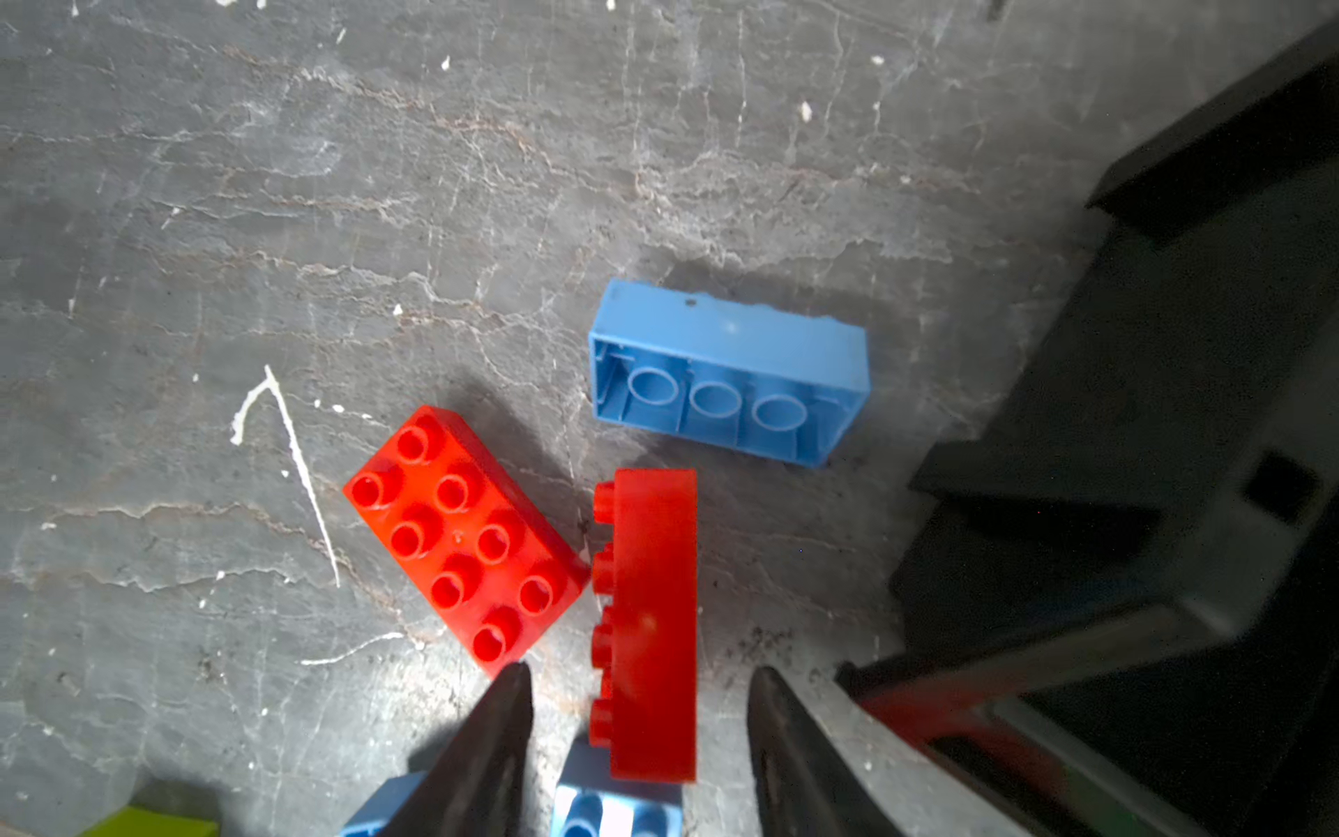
### Would the white scratch seen at (272, 381) survive a crop that discards the right half of the image?
Yes.

### After flipping this image so top swaps with bottom, is the white scratch seen at (272, 381) on the right or left?
Left.

